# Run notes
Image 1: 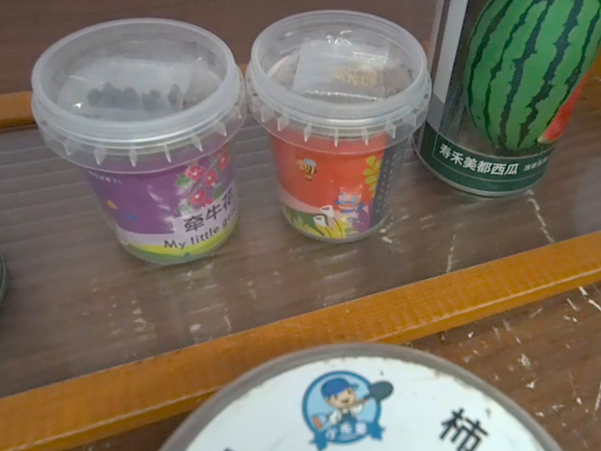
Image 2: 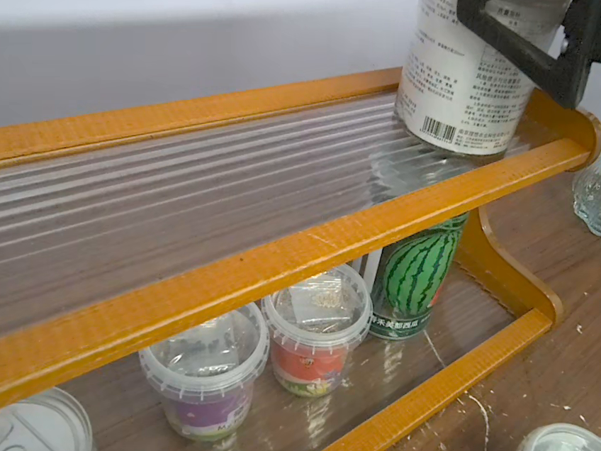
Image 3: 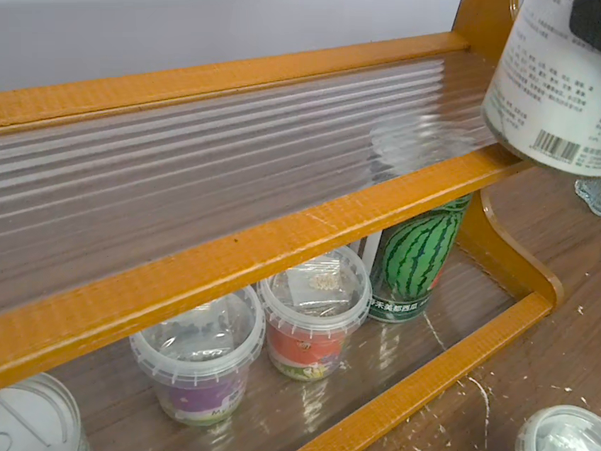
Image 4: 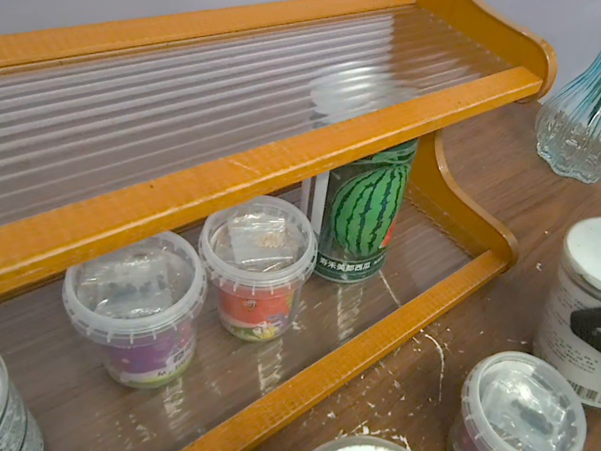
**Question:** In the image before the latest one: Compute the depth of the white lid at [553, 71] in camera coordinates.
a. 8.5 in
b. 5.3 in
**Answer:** a. 8.5 in

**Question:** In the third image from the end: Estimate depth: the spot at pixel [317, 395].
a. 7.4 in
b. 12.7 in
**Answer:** b. 12.7 in

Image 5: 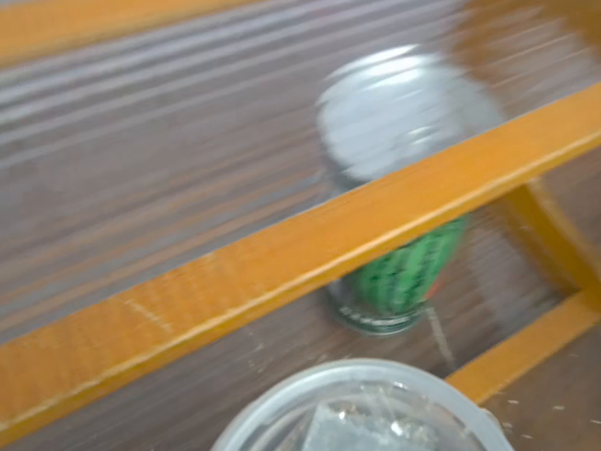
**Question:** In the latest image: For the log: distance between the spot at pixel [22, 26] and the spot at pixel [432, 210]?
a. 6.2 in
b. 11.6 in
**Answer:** a. 6.2 in

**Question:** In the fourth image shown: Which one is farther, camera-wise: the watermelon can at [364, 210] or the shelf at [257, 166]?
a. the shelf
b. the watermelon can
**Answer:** b. the watermelon can

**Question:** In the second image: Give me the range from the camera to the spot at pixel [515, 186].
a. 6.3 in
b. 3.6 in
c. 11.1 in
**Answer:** c. 11.1 in

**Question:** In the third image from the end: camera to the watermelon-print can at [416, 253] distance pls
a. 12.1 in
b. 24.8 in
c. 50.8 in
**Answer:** a. 12.1 in

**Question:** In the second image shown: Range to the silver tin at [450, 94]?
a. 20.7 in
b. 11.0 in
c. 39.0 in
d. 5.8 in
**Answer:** b. 11.0 in

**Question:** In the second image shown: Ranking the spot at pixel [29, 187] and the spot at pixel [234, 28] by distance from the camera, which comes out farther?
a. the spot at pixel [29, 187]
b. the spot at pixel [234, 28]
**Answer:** b. the spot at pixel [234, 28]

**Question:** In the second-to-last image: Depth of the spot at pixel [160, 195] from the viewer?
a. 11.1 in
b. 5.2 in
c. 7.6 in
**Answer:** c. 7.6 in

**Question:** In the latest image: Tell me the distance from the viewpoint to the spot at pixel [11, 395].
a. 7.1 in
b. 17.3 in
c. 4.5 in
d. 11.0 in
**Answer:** c. 4.5 in

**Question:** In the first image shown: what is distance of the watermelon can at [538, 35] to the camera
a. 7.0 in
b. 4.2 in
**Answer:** a. 7.0 in

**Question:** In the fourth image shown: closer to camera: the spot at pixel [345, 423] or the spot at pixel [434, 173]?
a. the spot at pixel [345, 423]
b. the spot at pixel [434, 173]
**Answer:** a. the spot at pixel [345, 423]

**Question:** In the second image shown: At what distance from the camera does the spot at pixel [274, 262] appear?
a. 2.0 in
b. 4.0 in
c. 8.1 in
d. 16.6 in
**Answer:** c. 8.1 in

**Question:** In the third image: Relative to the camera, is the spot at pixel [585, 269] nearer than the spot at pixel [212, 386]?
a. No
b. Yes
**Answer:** a. No

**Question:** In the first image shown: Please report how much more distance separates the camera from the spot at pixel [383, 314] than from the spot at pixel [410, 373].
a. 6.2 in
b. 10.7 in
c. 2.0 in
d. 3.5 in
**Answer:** d. 3.5 in

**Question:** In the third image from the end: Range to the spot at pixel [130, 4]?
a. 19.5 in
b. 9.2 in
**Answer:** a. 19.5 in

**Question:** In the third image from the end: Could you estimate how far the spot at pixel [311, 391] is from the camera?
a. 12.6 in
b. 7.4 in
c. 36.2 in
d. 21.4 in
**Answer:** a. 12.6 in

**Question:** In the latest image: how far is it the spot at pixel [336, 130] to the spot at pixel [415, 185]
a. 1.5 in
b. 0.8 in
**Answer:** a. 1.5 in

